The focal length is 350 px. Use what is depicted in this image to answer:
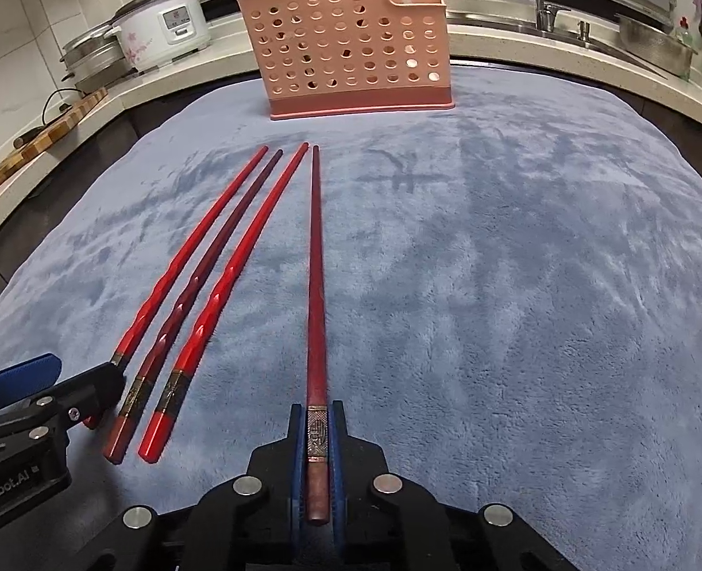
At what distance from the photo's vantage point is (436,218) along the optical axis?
178 millimetres

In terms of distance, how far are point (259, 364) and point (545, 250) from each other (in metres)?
0.14

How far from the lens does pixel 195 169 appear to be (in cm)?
27.0

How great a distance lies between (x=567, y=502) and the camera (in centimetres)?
8.2

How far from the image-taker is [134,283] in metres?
0.18

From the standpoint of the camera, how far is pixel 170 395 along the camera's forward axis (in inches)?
4.84

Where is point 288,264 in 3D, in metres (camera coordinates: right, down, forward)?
(-0.030, -0.010, 0.170)

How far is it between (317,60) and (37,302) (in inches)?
12.11

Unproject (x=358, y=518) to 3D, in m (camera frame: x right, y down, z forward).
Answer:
(0.003, 0.049, 0.064)

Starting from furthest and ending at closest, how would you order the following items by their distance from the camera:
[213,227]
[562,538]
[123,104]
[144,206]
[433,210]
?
[123,104]
[144,206]
[213,227]
[433,210]
[562,538]

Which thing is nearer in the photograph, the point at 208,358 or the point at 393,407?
the point at 393,407

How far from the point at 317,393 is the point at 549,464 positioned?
84mm

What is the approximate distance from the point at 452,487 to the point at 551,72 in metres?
0.60

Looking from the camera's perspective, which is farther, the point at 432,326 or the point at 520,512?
the point at 432,326

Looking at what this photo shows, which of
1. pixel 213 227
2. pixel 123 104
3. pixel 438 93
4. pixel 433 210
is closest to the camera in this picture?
pixel 433 210

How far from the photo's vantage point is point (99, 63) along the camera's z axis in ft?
2.27

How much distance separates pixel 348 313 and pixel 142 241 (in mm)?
157

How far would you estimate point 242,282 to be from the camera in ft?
0.55

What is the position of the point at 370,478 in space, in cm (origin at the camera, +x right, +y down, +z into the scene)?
(0.5, 4.6, 7.7)

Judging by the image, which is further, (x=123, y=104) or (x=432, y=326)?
(x=123, y=104)

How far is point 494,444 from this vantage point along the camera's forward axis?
101mm

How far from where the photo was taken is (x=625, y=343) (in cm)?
11.4

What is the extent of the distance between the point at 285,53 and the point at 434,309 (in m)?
0.28
